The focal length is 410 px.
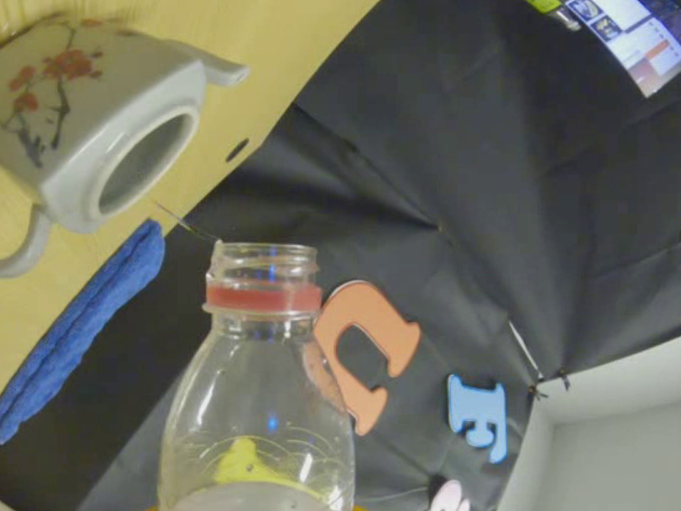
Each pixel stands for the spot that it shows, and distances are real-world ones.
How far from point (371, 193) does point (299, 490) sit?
1.001 meters

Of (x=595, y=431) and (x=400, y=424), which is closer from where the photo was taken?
(x=400, y=424)

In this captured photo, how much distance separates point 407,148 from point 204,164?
0.559 metres

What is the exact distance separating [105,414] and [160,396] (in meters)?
0.101

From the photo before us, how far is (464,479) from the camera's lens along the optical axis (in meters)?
1.027

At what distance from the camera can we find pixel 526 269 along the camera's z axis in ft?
3.735

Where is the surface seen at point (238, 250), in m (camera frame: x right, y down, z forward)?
(-0.027, -0.002, 0.104)

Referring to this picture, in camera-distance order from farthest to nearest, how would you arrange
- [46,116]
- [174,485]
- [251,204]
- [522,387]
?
[522,387] > [251,204] > [174,485] > [46,116]

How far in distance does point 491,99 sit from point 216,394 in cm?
105.9

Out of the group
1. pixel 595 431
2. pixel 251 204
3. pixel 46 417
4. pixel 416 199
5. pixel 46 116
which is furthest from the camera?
pixel 595 431

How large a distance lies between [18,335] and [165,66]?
1.071 ft

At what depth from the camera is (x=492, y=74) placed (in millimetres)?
855

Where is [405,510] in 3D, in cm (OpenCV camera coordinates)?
(20.3, 71.1, 83.1)

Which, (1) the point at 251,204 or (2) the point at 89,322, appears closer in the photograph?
(2) the point at 89,322

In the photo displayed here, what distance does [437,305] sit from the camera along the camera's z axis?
1.133 meters

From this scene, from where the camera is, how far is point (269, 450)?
0.286 feet

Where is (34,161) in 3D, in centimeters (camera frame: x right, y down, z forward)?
(-5.9, -2.6, 6.3)

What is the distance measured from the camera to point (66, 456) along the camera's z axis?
44.4 cm

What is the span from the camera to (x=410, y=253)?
1.109 metres

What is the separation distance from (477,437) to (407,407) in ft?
1.283

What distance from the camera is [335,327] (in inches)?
34.04

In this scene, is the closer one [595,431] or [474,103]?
[474,103]

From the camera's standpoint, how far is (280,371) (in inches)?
3.82
